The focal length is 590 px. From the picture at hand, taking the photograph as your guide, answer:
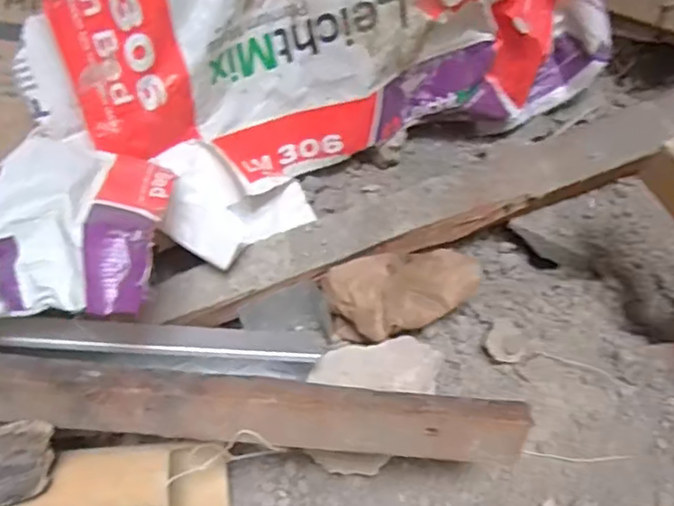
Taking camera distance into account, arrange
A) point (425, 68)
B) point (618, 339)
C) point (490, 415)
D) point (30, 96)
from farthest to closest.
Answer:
1. point (425, 68)
2. point (618, 339)
3. point (30, 96)
4. point (490, 415)

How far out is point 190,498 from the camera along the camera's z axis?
0.438 metres

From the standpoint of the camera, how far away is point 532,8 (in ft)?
2.252

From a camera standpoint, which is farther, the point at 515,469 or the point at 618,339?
the point at 618,339

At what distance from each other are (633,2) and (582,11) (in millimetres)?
47

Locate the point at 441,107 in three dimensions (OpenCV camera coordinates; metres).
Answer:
(0.101, -0.141, 0.656)

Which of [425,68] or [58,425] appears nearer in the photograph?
[58,425]

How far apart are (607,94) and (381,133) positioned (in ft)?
0.847

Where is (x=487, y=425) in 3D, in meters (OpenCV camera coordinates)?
(0.094, 0.111, 0.374)

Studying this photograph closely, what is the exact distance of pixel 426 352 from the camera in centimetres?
48.9

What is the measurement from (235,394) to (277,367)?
128mm

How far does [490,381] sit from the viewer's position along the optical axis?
517 millimetres

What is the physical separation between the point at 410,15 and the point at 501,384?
0.342 meters

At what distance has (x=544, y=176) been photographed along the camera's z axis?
0.605 m

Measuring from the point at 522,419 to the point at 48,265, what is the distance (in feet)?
1.090

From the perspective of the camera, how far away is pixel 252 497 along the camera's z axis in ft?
1.570

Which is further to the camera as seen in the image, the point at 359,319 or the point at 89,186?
the point at 359,319

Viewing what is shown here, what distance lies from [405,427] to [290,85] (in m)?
0.374

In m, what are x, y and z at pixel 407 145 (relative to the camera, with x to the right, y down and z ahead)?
(0.072, -0.110, 0.686)

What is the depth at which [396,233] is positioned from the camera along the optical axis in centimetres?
56.9

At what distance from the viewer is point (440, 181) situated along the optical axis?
1.967ft

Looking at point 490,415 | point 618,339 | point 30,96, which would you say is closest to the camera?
point 490,415

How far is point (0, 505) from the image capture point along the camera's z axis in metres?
0.355
